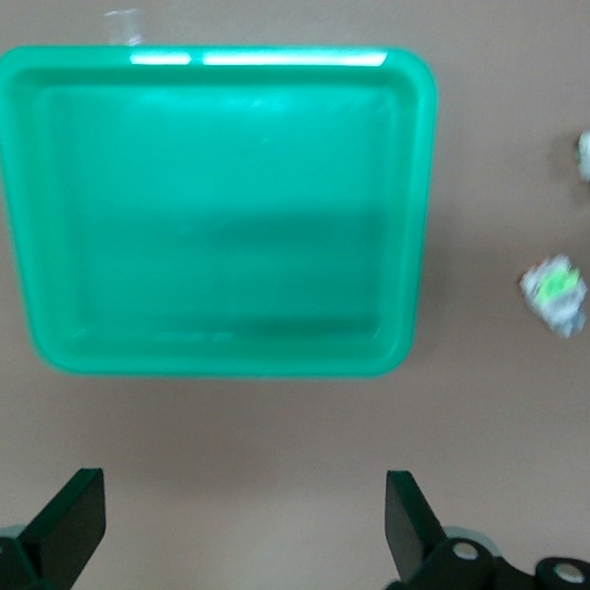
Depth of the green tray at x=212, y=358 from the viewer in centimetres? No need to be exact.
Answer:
44
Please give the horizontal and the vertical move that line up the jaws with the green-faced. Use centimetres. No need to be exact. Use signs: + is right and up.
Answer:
+25, +5
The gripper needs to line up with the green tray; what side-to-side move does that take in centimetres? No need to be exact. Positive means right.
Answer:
-5
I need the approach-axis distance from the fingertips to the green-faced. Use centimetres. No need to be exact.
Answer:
26
